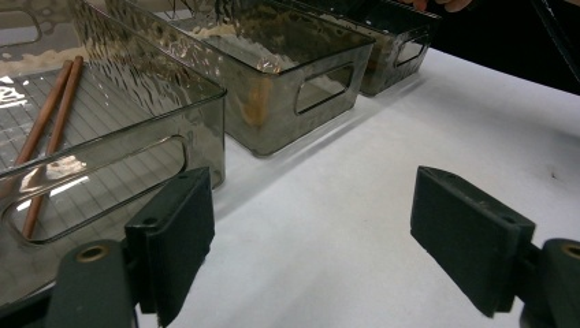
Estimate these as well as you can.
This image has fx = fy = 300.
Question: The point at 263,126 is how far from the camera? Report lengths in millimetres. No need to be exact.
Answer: 231 millimeters

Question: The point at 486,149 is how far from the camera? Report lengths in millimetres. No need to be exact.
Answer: 310 millimeters

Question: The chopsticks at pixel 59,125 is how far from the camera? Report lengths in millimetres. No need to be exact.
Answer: 243 millimeters

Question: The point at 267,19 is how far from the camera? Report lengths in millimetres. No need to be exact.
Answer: 378 millimeters

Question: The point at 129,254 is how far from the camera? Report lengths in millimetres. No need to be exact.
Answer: 67 millimeters

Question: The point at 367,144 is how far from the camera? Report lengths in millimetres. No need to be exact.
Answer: 289 millimeters

